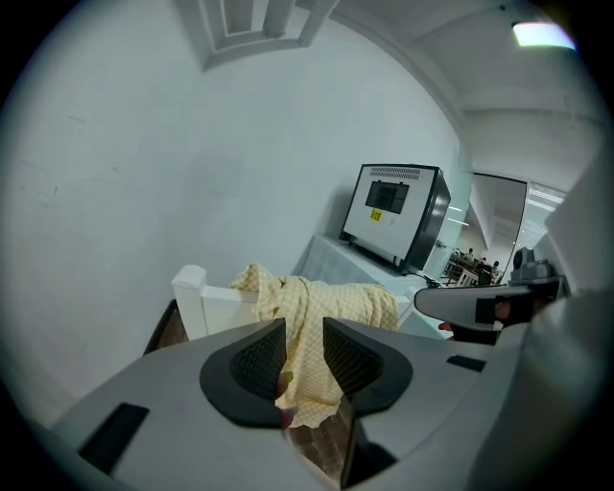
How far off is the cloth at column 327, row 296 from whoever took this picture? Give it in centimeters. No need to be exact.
From the lens, the cloth at column 327, row 296 is about 15 centimeters away.
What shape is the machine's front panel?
Roughly rectangular
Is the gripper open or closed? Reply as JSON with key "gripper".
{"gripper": "open"}
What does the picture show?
A gripper's wide-angle view of a pale yellow checked cloth draped over a white rail, with a boxy machine against a white wall behind it.
